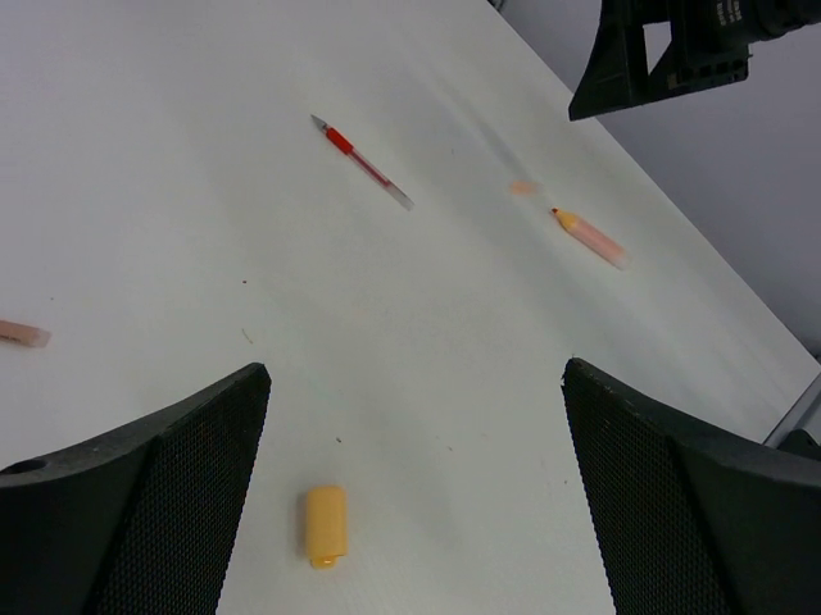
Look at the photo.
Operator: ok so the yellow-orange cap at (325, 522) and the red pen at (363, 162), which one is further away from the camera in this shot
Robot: red pen
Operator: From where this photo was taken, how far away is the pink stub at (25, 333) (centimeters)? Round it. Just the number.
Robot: 30
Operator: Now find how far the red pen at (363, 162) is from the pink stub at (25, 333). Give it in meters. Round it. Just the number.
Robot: 0.30
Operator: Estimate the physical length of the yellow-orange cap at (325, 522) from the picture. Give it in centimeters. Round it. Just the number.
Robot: 4
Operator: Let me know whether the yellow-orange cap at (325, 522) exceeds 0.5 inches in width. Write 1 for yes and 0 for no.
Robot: 1
